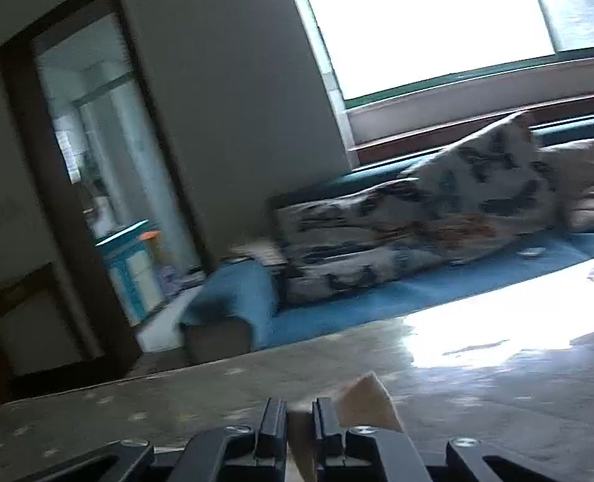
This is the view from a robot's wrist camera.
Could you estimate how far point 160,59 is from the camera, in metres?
about 2.05 meters
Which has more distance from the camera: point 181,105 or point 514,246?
point 181,105
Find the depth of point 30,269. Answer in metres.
about 2.44 meters
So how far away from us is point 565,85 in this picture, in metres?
about 2.29 meters
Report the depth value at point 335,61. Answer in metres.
about 2.67 meters
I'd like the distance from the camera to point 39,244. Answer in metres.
about 2.40 meters
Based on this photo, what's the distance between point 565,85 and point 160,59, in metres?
about 2.20 meters
